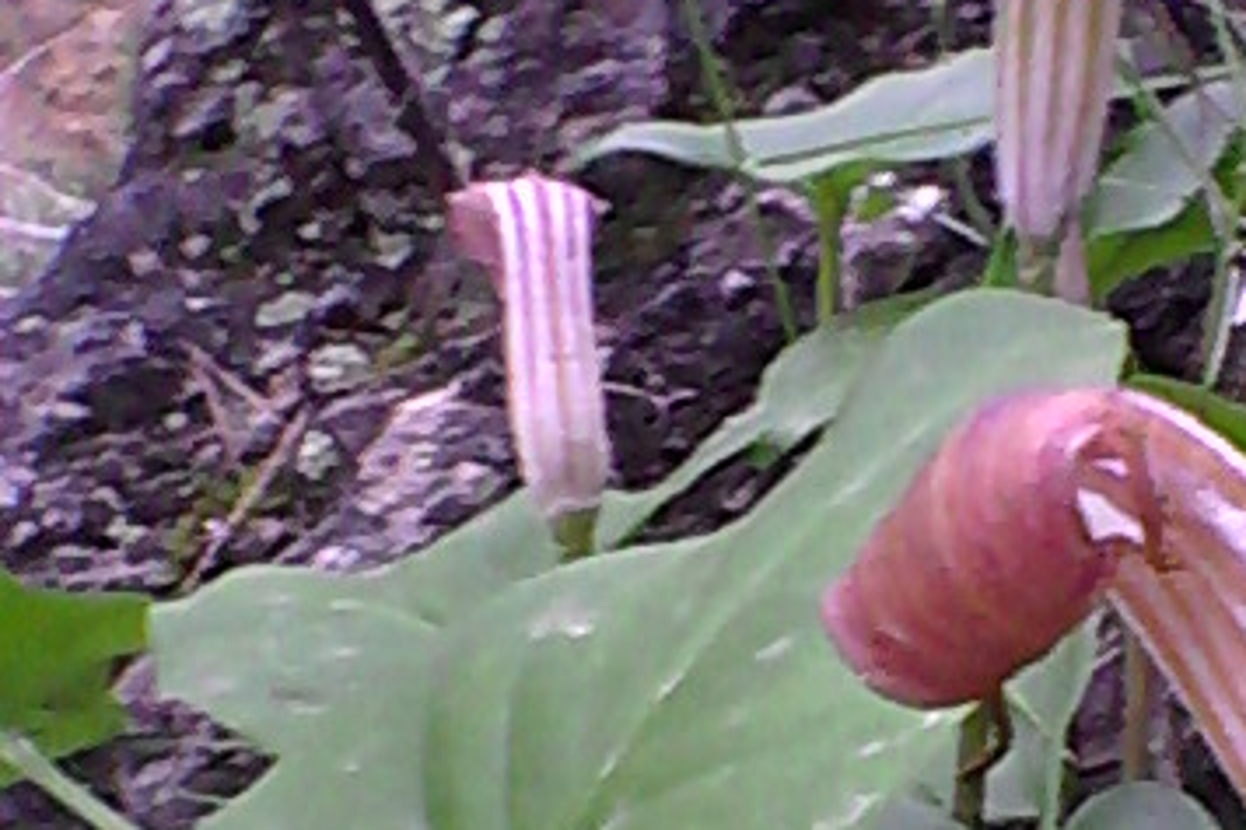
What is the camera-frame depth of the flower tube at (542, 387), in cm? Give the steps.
Edge pixels: (483, 182), (586, 552)
True span across the line of sight ≈ 3.3 cm
Apparent span = √((586 − 483)² + (552 − 182)²) = 384 px
Focal length ≈ 2620 px
Distance = focal length × true span ÷ apparent span = 2620 × 3.3 ÷ 384 = 22.5 cm
